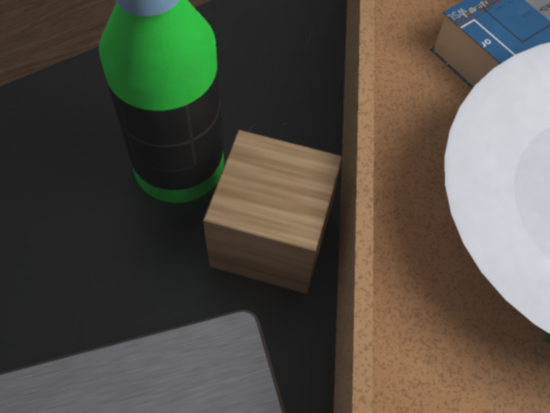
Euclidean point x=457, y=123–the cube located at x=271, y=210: 11.8cm
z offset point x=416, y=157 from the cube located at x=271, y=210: 8.5cm
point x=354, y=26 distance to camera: 40.7cm
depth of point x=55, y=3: 163.8cm
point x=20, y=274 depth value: 37.3cm
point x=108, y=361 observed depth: 33.8cm
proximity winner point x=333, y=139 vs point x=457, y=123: Point x=457, y=123
